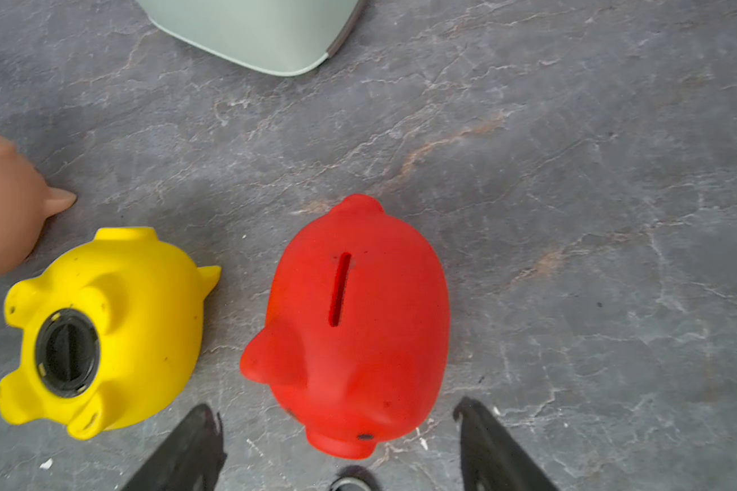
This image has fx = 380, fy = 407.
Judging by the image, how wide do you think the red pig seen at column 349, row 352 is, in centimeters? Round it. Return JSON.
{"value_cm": 10}

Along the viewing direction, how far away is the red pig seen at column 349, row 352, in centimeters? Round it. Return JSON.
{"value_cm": 17}

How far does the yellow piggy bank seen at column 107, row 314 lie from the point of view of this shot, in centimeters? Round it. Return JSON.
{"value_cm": 20}

